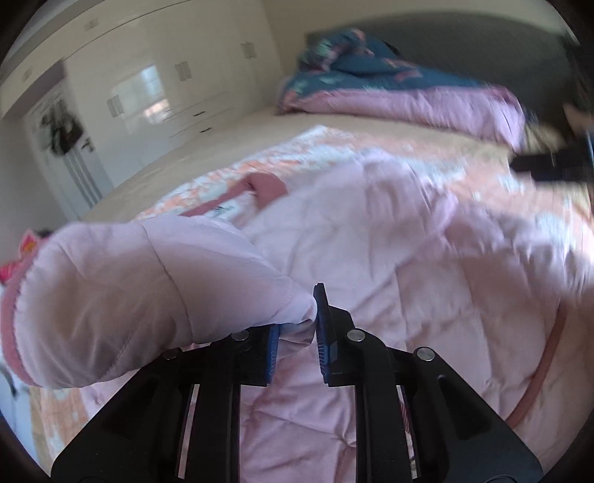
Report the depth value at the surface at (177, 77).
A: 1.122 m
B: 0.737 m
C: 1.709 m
C
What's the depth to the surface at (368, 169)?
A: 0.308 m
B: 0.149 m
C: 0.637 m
A
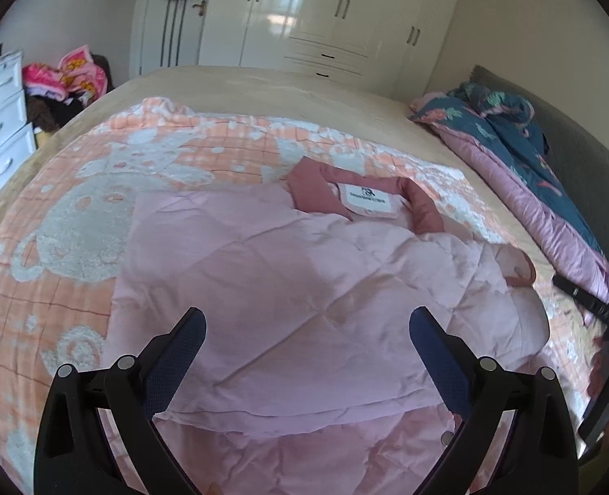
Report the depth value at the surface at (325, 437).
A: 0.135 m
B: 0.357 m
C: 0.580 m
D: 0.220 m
A
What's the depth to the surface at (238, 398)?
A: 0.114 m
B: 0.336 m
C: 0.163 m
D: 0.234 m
A
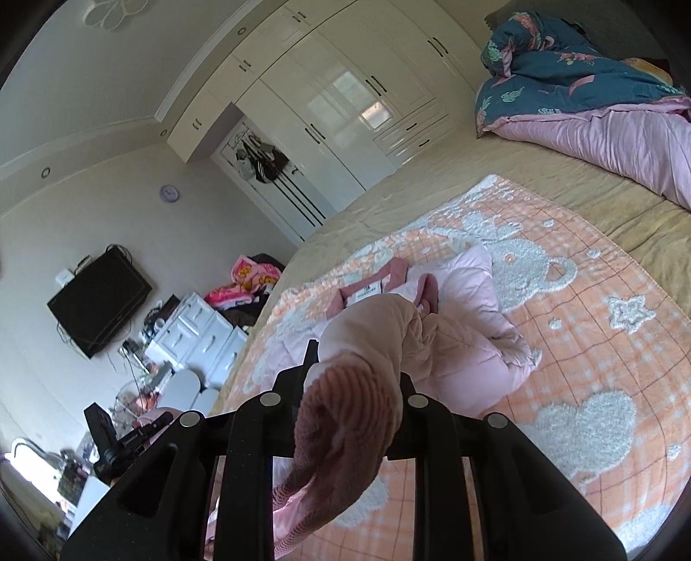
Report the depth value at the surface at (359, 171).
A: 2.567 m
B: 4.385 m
A
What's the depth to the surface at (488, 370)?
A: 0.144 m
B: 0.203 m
B
